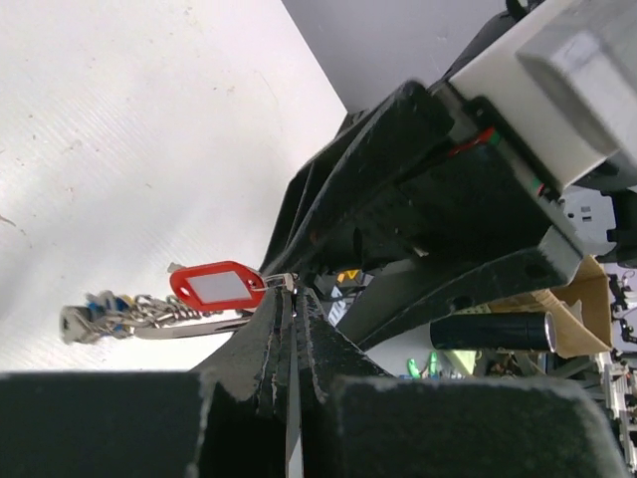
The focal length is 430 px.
Would the red tag near (221, 286) take up more of the picture if it were relocated to the black cylinder near (521, 331)'s position?

No.

Which of the red tag near (221, 286) or the black cylinder near (521, 331) could be slid right, as the camera sees it, without getting any closer to the other?

The black cylinder.

Pushed sideways the short way to the frame's border, which border does the black cylinder near (521, 331) hit, right or left?

Right.

